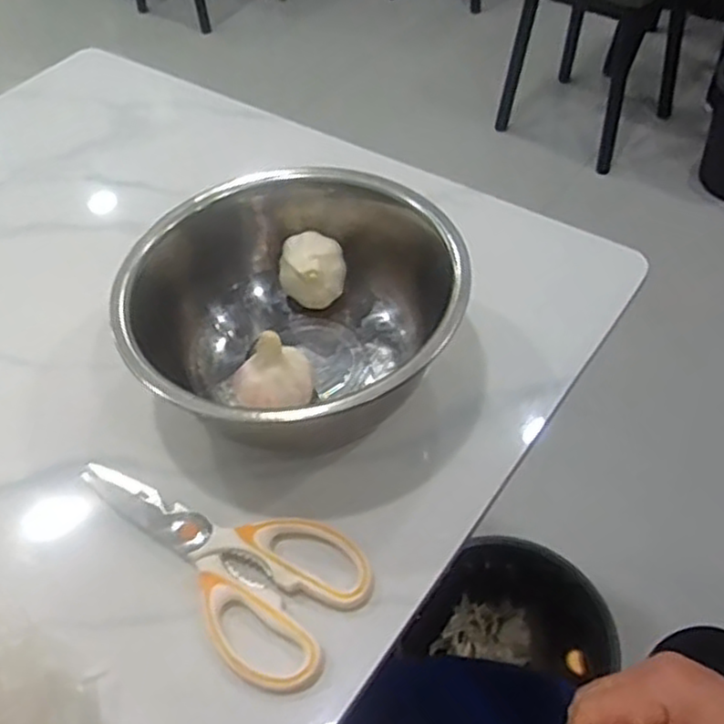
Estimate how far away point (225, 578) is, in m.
0.436
